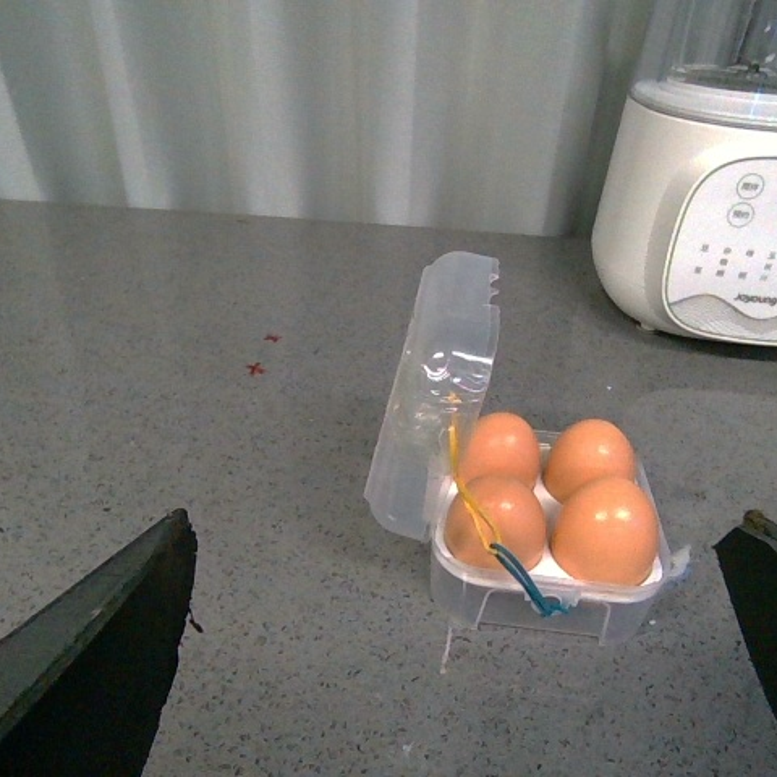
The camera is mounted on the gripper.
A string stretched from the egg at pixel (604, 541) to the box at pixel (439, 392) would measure 9 cm.
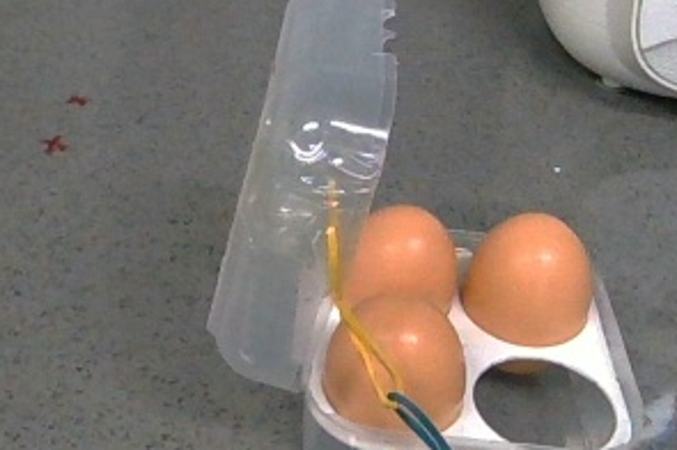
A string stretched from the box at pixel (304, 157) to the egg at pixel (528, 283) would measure 11 cm.
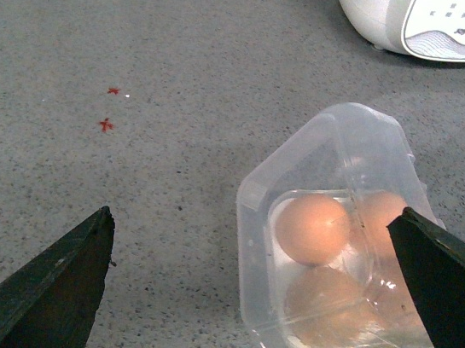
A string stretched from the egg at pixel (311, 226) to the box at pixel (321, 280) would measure 3 cm.
